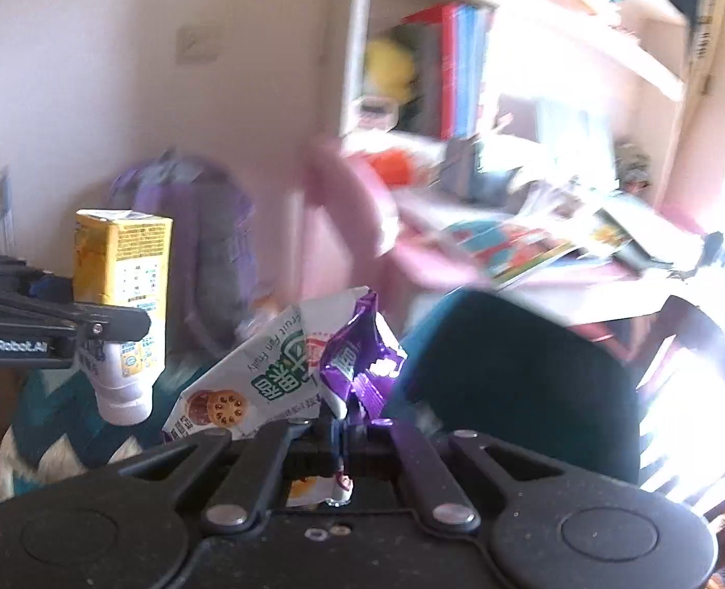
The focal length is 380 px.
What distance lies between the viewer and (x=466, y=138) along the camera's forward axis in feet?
1.747

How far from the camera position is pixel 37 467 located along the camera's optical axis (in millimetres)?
453

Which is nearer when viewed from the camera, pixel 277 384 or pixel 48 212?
pixel 277 384

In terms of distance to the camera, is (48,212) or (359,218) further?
(48,212)

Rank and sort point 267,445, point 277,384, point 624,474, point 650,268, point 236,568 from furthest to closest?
point 650,268 → point 624,474 → point 277,384 → point 267,445 → point 236,568

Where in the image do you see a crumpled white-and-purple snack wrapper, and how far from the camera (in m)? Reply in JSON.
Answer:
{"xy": [298, 371], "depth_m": 0.162}

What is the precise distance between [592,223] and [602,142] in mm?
487

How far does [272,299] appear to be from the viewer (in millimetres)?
991

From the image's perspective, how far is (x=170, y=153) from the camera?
0.708 m

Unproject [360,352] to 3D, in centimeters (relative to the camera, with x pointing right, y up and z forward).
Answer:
(-0.1, -1.9, 12.5)

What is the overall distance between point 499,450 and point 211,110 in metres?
0.862

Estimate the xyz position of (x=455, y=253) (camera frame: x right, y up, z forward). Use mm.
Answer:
(110, 48, 442)

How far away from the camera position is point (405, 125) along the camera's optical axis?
2.322ft

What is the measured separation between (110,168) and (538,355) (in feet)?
2.961

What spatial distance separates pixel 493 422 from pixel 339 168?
1.330 feet

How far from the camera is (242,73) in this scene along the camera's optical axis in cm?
70.8

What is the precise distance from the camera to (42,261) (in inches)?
28.98

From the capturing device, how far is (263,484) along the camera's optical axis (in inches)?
2.47
